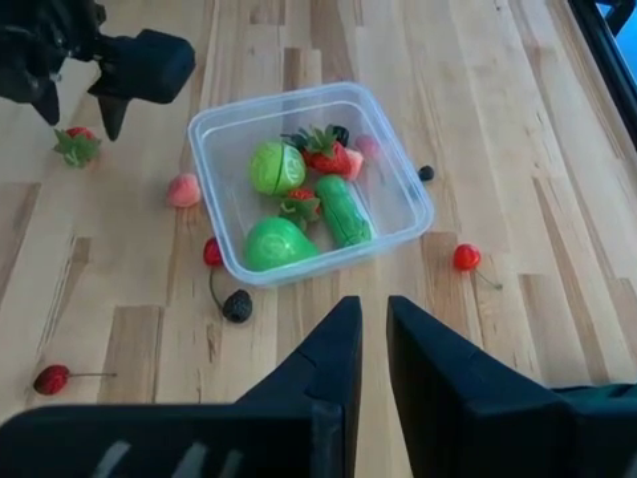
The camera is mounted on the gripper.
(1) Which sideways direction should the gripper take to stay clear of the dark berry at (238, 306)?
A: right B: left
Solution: A
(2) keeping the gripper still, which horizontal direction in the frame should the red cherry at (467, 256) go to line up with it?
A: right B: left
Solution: B
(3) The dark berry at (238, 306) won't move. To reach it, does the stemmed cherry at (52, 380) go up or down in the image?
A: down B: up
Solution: B
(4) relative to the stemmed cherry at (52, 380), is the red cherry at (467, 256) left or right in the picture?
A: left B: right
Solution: B
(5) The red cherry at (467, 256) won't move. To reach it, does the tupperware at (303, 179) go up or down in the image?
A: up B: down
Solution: B
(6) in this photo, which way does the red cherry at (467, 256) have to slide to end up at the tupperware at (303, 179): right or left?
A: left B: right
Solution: A
